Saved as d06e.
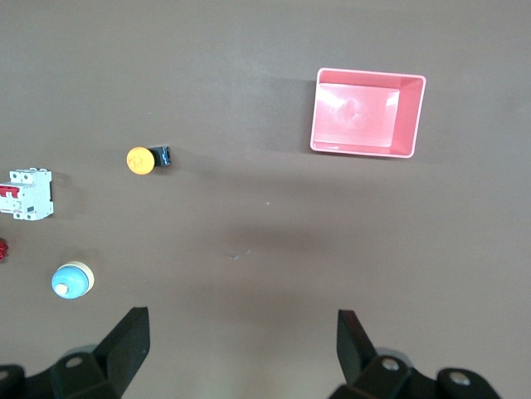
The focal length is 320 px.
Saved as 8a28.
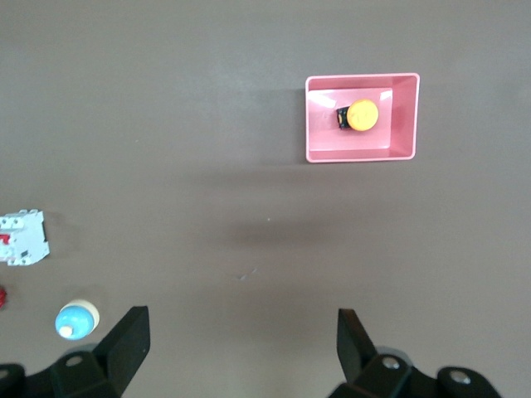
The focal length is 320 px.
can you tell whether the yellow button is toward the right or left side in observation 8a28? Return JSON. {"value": "right"}
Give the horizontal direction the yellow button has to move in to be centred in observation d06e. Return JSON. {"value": "right"}
